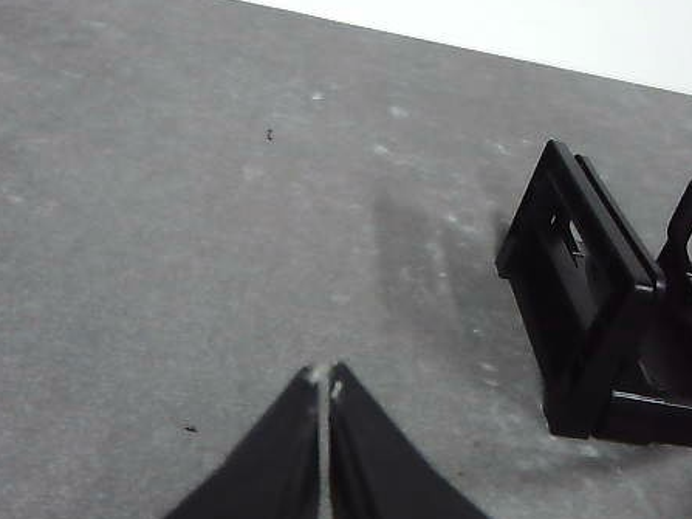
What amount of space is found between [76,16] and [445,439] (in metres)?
0.46

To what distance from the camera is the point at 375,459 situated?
0.09m

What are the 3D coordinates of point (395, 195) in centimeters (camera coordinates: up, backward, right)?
(3.9, -43.3, 3.1)

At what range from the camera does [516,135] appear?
21.76 inches

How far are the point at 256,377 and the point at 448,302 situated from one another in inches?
4.52

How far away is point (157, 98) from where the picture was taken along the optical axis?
1.540 ft

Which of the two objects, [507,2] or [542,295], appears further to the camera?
[507,2]

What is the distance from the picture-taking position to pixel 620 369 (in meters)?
0.28

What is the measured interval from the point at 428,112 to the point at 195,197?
0.24 meters

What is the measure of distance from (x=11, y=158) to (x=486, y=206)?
280 mm

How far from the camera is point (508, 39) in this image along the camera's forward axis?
703 mm

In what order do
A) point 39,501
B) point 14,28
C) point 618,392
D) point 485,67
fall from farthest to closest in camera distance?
point 485,67
point 14,28
point 618,392
point 39,501

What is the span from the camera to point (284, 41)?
0.62 m

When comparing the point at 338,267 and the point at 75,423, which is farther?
the point at 338,267

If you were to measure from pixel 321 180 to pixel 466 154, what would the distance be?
13.1cm

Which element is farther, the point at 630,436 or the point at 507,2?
the point at 507,2

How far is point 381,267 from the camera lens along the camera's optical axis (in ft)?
1.21

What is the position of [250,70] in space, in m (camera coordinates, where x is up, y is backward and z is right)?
(0.149, -0.543, -0.075)

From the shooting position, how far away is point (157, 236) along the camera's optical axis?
0.35 m

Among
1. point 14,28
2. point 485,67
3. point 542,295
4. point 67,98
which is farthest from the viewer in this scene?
point 485,67

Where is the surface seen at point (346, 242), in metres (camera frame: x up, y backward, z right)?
(0.009, -0.379, 0.000)

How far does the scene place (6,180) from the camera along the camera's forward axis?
355mm

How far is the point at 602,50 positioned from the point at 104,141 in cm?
52.0
